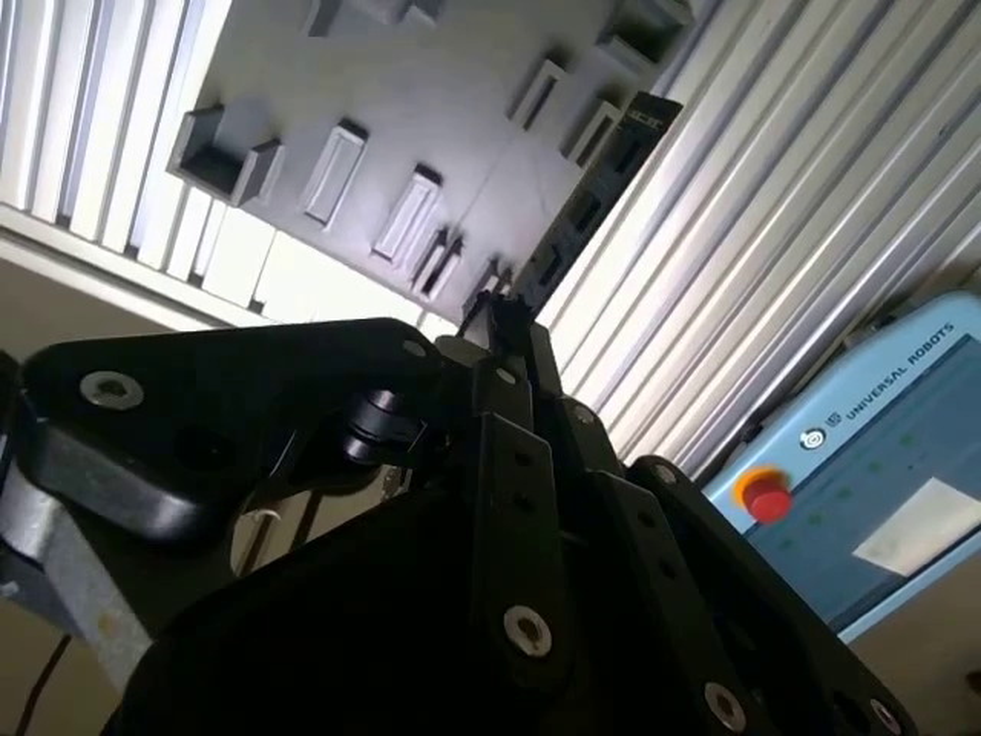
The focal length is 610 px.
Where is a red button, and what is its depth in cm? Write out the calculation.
Position in the image: (768, 499)
Edges: (748, 509), (789, 489)
Size in pixels = √((789 − 748)² + (509 − 489)²) = 46 px
True size ≈ 2.9 cm
Depth = focal length × true size / size in pixels = 610 × 2.9 / 46 = 38.5 cm
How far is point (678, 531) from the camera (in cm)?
10.4
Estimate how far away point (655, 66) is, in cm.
28.6
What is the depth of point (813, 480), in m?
0.416
